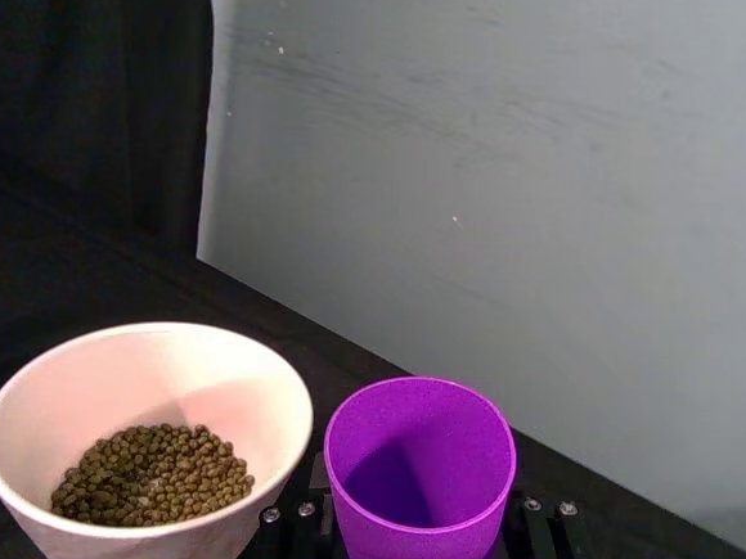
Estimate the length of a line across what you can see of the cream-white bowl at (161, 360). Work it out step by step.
Physical span ≈ 13.1 cm
Opposite edges: (33, 542), (269, 348)
Apparent span = sqrt((269 - 33)^2 + (542 - 348)^2) = 306 px
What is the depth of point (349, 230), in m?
0.768
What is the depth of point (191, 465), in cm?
27.0
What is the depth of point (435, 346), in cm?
75.8
